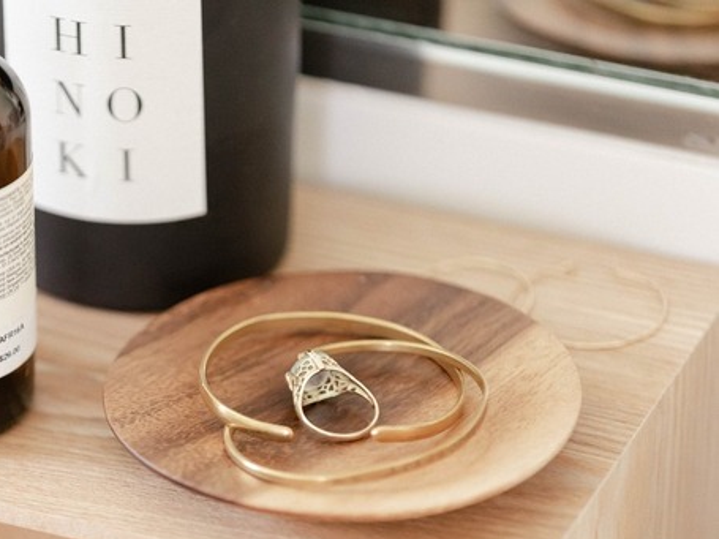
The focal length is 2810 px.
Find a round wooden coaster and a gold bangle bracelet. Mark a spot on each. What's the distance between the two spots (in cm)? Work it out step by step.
Round wooden coaster: at (397, 384), depth ~ 64.9 cm
Gold bangle bracelet: at (381, 467), depth ~ 61.0 cm
Difference in the image plane ~ 2.0 cm
Depth difference = 64.9 - 61.0 = 3.9 cm
Straight-line distance = sqrt(difference in the image plane**2 + depth difference**2) = sqrt(2.0**2 + 3.9**2) = 4.4 cm
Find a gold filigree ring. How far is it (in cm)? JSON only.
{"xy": [323, 388], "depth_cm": 63.7}
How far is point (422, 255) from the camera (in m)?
0.731
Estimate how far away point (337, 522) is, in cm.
61.6
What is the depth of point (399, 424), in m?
0.631
